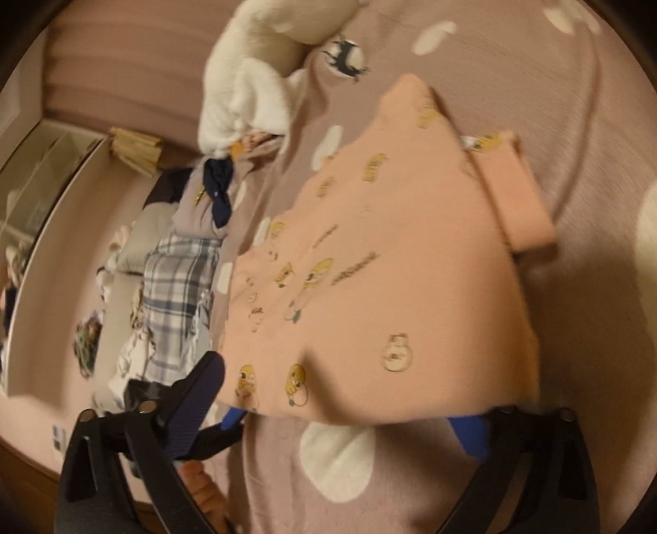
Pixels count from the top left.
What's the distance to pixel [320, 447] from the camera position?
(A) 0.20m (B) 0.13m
(B) 0.13m
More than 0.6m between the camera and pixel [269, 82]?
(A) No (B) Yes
(A) No
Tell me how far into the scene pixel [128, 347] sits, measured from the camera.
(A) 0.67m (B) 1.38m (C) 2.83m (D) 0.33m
(A) 0.67m
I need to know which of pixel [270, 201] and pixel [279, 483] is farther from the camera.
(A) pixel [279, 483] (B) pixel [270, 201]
(B) pixel [270, 201]
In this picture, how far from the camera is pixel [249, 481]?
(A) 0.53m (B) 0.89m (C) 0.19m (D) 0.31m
(C) 0.19m
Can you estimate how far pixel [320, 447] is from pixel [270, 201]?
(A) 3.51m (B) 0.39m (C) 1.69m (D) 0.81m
(B) 0.39m
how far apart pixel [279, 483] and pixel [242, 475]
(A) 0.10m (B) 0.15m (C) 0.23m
(A) 0.10m
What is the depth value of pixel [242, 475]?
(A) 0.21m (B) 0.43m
(A) 0.21m
